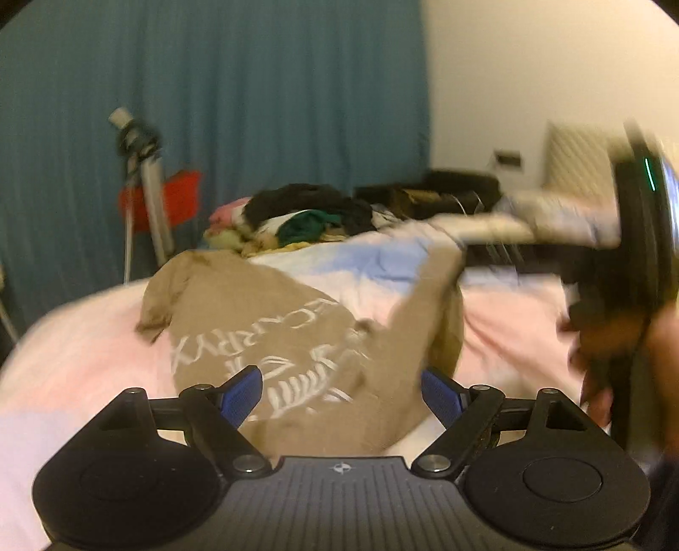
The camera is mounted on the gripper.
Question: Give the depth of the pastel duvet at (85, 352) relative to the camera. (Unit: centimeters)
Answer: 34.6

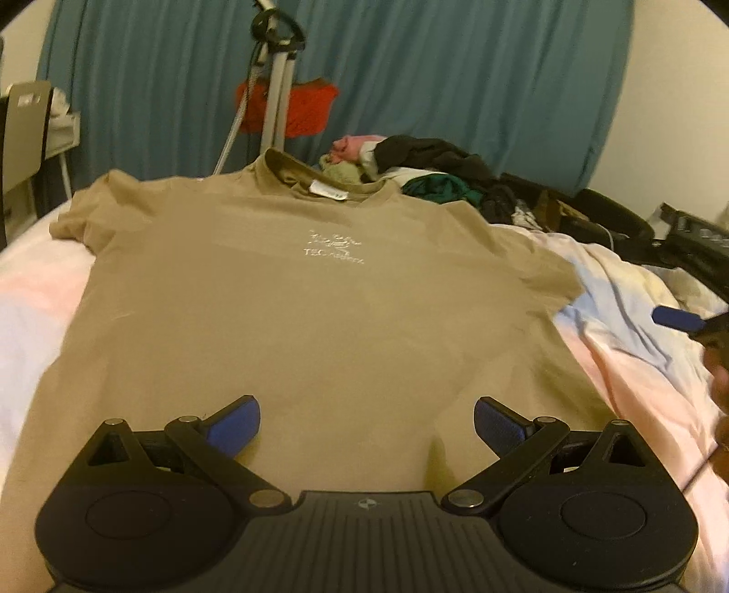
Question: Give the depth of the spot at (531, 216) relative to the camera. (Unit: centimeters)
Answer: 131.6

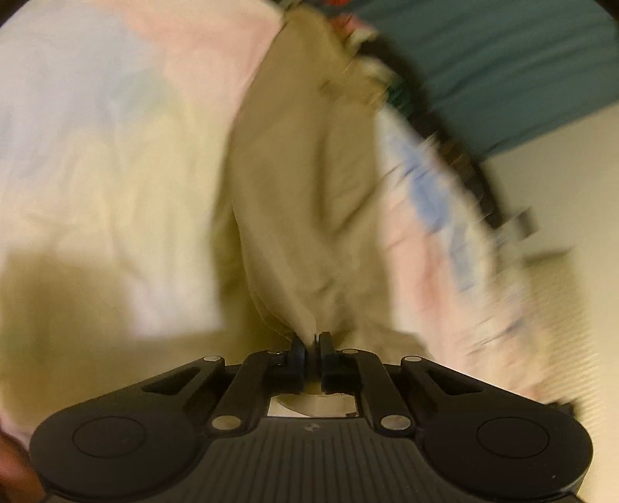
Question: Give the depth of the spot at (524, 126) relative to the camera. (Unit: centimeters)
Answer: 148.8

